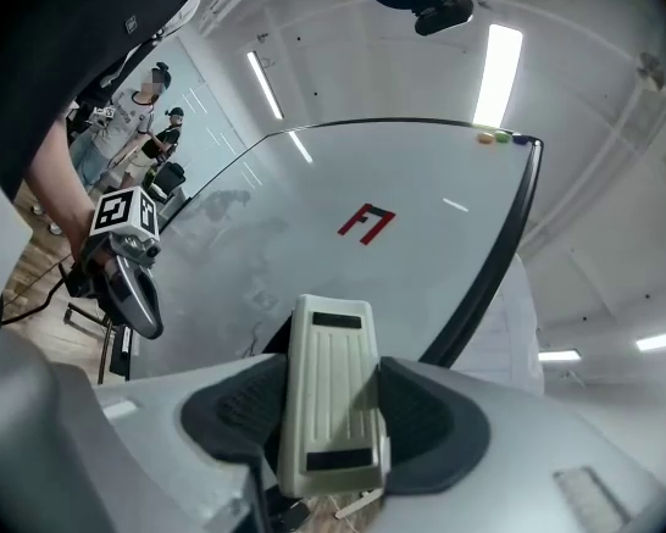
Could you work out the distance between the point at (249, 336) and the point located at (331, 393)? Answer: Approximately 0.151 m
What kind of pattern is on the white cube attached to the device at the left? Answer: Black and white square marker patterns
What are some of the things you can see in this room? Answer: A whiteboard, people, ceiling lights, grippers and a pale ridged block
How far away from the viewer does the point located at (331, 393) sit? Answer: Approximately 0.085 m
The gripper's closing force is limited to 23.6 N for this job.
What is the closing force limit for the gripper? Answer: The gripper's closing force is limited to 23.6 N.
Distance of the point at (358, 287) relative to the point at (492, 223)? Answer: Approximately 0.166 m
depth from camera for the point at (394, 328) Answer: Approximately 0.150 m
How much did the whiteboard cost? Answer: Can't tell from the photo
